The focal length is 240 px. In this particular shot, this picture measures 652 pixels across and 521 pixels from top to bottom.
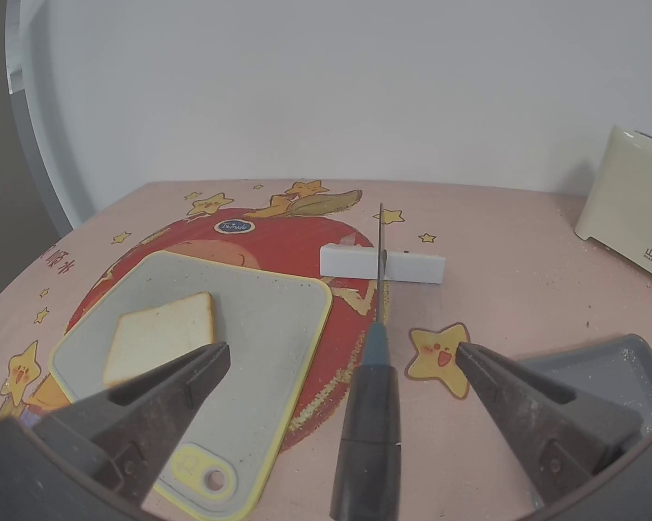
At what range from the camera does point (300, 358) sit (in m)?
0.17

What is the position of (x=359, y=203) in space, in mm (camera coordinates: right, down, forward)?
(50, -85, 349)

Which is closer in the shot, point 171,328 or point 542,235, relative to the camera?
point 171,328

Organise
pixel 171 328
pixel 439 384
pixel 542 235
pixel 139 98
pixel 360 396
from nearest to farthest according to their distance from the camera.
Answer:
pixel 360 396
pixel 439 384
pixel 171 328
pixel 542 235
pixel 139 98

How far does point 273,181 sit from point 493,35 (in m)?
0.46

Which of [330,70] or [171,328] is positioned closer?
[171,328]

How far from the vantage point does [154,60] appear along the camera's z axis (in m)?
0.34

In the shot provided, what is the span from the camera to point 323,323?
19.0cm

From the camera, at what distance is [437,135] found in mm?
336

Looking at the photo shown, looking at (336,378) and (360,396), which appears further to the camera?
(336,378)

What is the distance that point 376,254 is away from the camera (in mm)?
214

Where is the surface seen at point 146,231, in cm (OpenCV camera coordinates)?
(-29.7, -3.9, 34.5)

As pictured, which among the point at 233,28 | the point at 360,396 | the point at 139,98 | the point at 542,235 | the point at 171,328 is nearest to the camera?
the point at 360,396

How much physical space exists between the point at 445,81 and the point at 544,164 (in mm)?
236

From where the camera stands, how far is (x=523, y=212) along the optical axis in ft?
0.95

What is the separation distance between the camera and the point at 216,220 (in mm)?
347

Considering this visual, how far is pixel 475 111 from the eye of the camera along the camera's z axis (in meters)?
0.29

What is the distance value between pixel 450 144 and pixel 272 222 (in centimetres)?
31.5

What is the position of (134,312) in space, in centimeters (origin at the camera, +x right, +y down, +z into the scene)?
(-19.5, 5.8, 21.0)

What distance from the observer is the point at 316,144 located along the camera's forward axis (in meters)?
0.40

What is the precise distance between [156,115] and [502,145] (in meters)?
0.72

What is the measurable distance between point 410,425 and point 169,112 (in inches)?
25.56

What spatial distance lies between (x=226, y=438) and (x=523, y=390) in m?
0.16
